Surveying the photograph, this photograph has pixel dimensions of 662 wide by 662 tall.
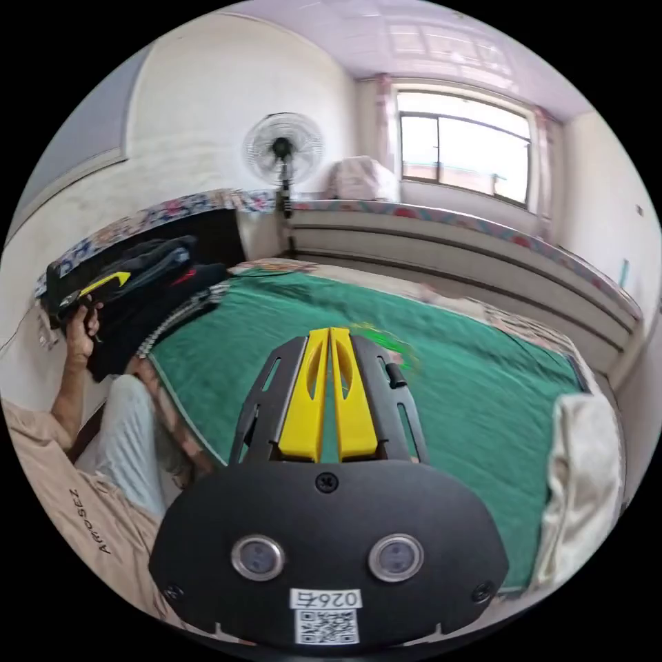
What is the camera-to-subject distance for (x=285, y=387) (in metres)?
0.081

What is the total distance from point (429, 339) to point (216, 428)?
536 mm

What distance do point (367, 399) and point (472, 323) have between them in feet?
2.039

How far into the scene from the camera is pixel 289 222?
4.579ft

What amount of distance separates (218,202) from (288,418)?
1288mm

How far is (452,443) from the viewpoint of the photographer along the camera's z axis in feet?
0.875

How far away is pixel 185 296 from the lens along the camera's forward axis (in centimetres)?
52.7

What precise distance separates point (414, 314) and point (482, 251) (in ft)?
2.794

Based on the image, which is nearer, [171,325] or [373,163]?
[171,325]

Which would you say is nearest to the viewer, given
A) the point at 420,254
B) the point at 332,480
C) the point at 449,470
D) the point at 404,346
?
the point at 332,480

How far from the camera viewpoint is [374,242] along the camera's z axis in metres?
1.204

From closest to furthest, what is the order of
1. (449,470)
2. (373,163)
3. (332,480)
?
1. (332,480)
2. (449,470)
3. (373,163)

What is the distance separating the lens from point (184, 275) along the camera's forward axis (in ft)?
1.637

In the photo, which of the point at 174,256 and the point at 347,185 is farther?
the point at 347,185

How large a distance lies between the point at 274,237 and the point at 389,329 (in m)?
1.306

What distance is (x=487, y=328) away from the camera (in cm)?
49.2

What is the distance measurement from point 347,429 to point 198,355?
536 millimetres

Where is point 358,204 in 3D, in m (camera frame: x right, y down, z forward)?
(0.179, -0.861, 1.091)

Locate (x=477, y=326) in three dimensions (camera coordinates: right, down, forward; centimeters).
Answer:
(45.6, -3.0, 50.2)

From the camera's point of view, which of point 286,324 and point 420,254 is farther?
point 420,254

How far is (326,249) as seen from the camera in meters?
1.407

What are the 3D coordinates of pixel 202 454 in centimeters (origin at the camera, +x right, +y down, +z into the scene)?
(-23.3, 21.4, 26.6)

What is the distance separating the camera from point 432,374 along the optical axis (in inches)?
15.43
